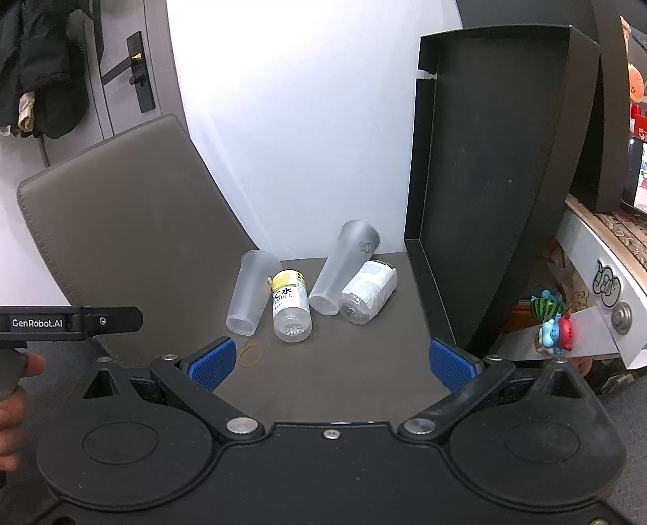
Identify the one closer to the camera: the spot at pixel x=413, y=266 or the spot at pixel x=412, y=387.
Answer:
the spot at pixel x=412, y=387
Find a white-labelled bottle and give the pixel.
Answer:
x=369, y=293
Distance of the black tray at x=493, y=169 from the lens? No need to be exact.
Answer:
10 inches
